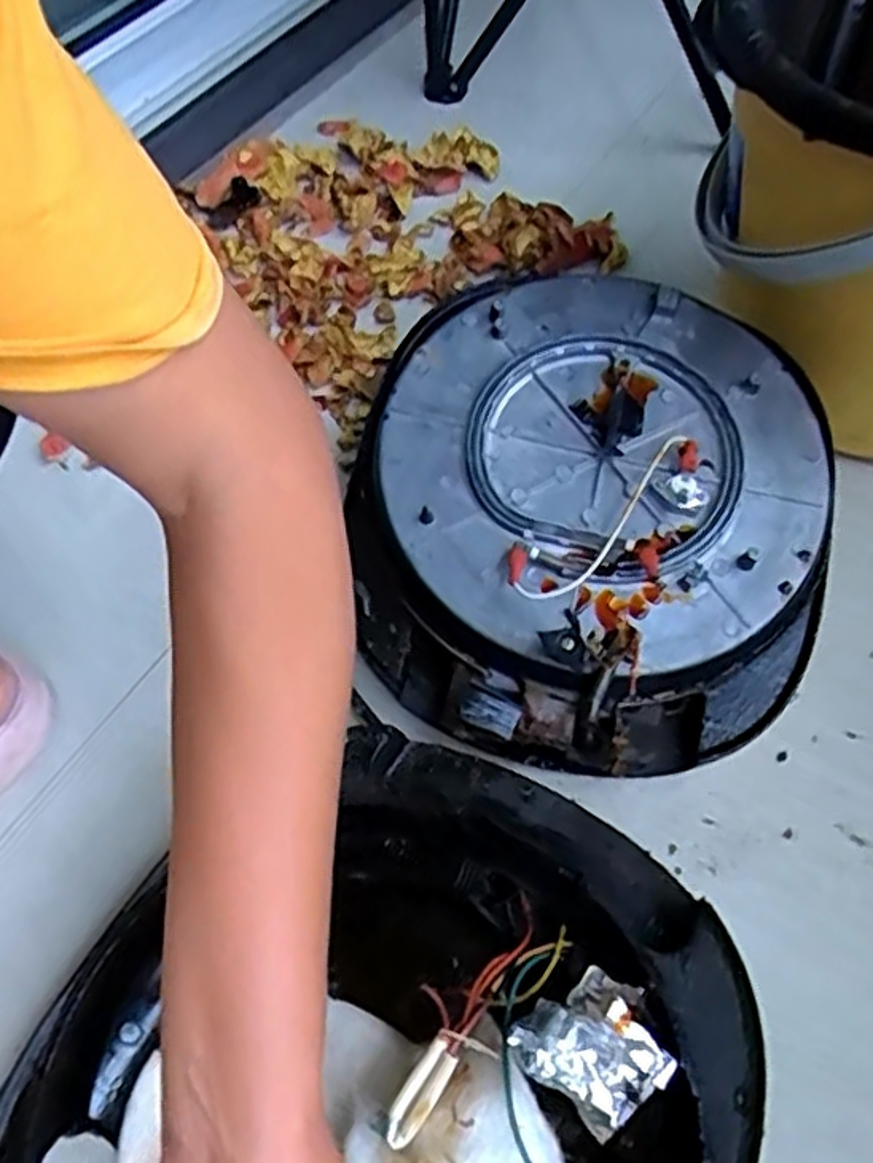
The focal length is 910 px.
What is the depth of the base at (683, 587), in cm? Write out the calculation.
Edges: (588, 273), (588, 776)
True size ≈ 31.1 cm
Apparent size = 776 - 273 = 503 px
Distance from the camera = focal length × true size / apparent size = 910 × 31.1 / 503 = 56.3 cm
